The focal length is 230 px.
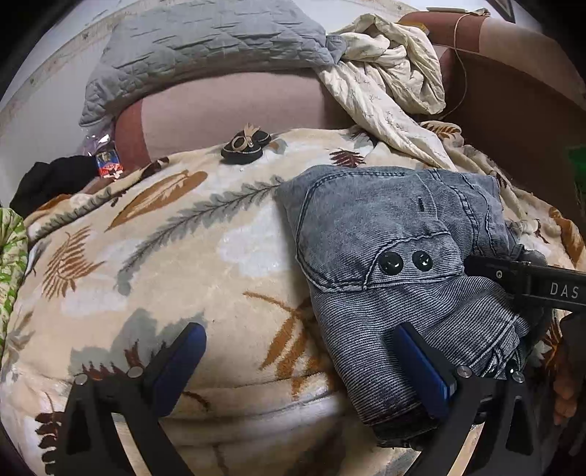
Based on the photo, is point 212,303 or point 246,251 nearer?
point 212,303

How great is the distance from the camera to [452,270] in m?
0.112

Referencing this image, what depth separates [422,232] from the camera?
12.7 centimetres

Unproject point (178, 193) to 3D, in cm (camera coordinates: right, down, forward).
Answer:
(-16.4, -9.0, 27.6)

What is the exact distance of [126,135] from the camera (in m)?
0.341

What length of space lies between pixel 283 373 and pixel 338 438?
0.053 metres

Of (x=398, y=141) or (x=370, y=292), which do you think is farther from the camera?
(x=398, y=141)

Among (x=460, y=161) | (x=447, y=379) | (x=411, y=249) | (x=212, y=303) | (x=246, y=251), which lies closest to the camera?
(x=447, y=379)

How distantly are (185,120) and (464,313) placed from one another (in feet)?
1.721

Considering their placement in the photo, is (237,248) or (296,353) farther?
(237,248)

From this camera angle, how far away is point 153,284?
172 millimetres

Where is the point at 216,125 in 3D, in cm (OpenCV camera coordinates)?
(-16.5, -27.4, 39.0)

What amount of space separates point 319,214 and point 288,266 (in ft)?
0.172

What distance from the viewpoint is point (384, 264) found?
11.8 cm

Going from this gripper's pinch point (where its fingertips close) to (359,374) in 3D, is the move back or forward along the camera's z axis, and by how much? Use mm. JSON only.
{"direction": "back", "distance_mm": 37}

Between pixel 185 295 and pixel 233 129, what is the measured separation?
0.386m

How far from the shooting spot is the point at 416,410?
7.1 centimetres

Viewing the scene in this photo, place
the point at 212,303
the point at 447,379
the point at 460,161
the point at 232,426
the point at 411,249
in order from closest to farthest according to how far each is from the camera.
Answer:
the point at 447,379 < the point at 232,426 < the point at 411,249 < the point at 212,303 < the point at 460,161

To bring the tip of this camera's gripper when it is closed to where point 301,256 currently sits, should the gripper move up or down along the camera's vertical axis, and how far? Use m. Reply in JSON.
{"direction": "up", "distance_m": 0.035}

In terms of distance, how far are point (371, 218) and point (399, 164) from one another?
0.841 feet

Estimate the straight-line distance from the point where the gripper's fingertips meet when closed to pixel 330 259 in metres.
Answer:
0.039

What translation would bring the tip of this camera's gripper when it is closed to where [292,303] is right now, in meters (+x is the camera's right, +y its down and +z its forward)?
(-0.002, -0.001, 0.031)

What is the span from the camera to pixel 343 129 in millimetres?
465

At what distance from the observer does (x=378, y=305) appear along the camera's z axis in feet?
0.369

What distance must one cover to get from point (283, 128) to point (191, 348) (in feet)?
1.557

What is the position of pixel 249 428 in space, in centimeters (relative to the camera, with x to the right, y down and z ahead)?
(-2.5, 9.1, 9.3)

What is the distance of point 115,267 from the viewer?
18.5 centimetres
